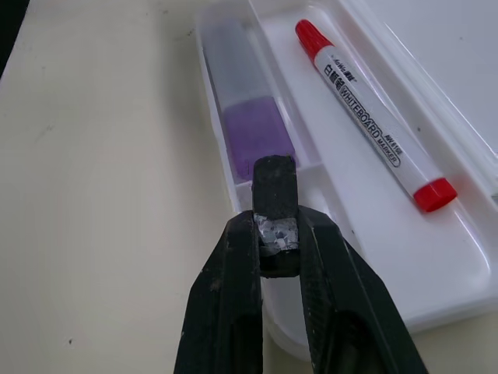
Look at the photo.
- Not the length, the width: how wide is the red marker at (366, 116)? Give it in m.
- 0.015 meters
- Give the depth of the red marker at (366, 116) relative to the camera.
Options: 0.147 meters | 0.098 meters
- 0.147 meters
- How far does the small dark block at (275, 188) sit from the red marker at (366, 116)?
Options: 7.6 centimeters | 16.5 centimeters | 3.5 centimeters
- 7.6 centimeters
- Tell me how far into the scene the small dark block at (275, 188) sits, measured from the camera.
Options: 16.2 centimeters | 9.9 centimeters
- 9.9 centimeters
